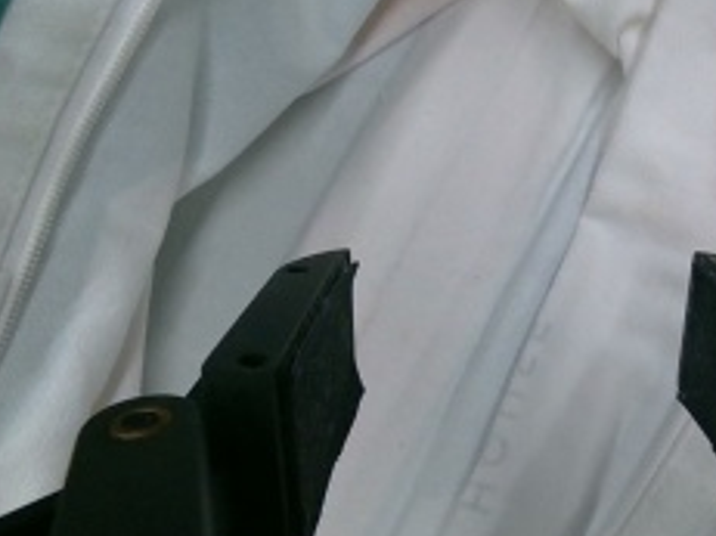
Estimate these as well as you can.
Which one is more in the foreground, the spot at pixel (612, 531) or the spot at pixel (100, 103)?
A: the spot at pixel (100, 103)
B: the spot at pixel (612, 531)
B
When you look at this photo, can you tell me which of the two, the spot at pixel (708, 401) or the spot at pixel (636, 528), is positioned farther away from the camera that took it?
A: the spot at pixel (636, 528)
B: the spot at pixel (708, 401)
A
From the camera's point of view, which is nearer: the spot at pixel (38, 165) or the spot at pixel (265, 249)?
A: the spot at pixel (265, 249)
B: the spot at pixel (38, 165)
B
